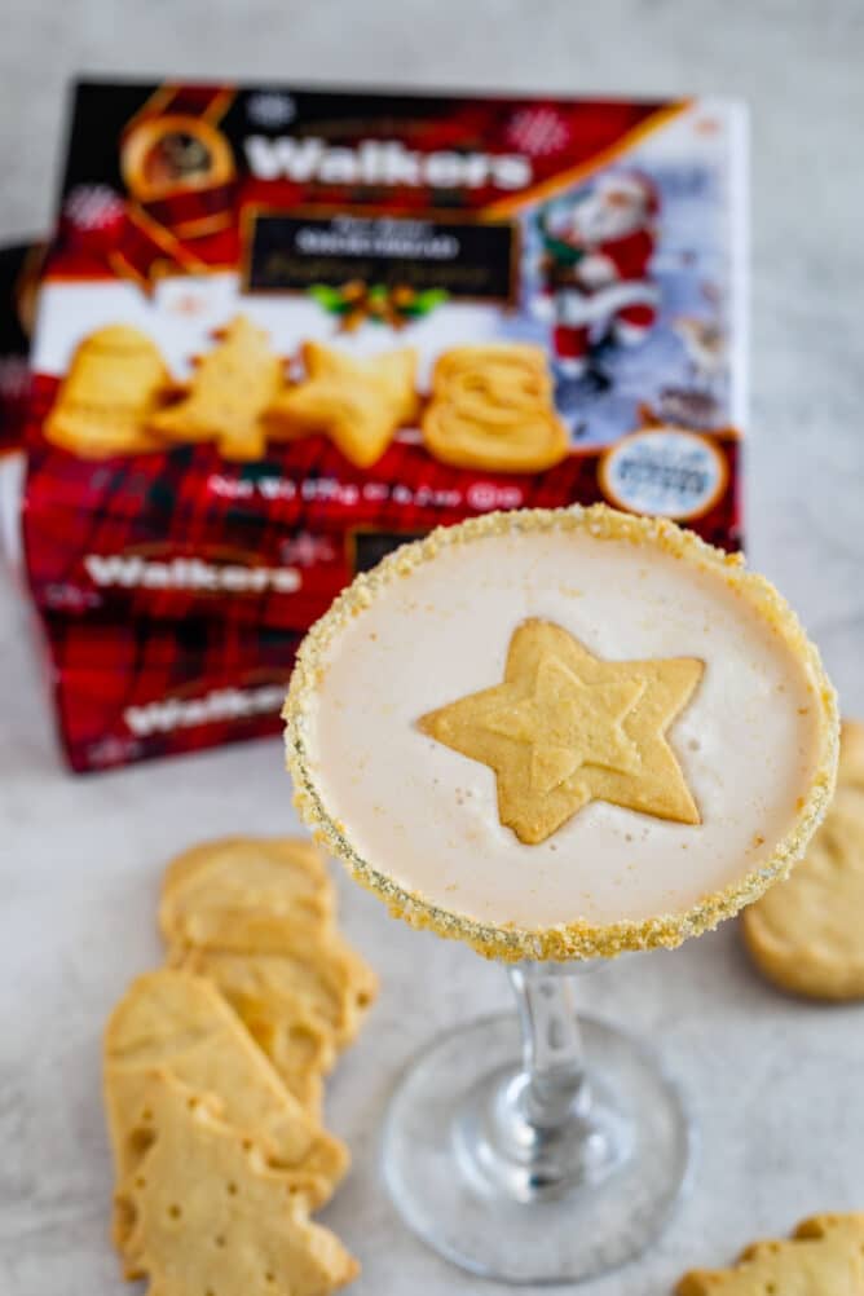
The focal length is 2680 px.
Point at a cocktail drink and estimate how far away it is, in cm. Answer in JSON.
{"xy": [558, 842], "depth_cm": 51.6}
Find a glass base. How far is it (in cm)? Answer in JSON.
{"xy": [532, 1168], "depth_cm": 63.5}
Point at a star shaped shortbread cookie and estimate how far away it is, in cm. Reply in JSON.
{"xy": [574, 731], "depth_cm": 52.5}
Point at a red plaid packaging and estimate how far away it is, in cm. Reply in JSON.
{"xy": [360, 352], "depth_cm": 66.8}
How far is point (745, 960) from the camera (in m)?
0.650
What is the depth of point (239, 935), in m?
0.640
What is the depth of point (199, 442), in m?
0.658
